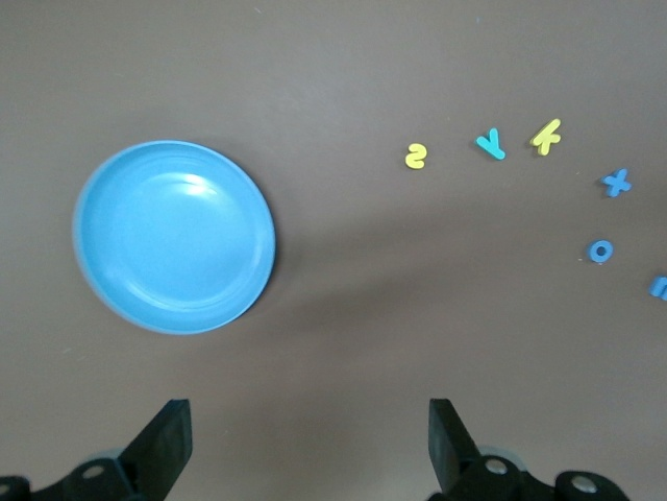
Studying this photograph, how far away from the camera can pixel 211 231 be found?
42.1 centimetres

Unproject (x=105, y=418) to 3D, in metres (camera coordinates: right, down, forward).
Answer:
(-0.272, 0.191, 0.471)

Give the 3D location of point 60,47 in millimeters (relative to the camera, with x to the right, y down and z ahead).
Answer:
(-266, -200, 387)

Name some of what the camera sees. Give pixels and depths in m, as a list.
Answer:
- blue plate (175, 238): 0.422 m

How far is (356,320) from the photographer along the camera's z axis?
45.6 cm

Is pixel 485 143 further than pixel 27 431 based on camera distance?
No

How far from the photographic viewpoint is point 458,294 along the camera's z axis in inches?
17.84

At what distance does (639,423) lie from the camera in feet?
1.628

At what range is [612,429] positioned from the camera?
1.631 feet

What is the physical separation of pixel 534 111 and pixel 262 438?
0.477m

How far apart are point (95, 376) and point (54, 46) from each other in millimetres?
347

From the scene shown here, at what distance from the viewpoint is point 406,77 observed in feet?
1.321

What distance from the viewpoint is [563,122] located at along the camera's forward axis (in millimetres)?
417

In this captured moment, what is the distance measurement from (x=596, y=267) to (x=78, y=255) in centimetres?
57.1

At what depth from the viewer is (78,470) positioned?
3.99 inches

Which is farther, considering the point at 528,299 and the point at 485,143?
the point at 528,299

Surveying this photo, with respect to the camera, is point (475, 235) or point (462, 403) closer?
point (475, 235)

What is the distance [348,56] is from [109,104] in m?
0.242
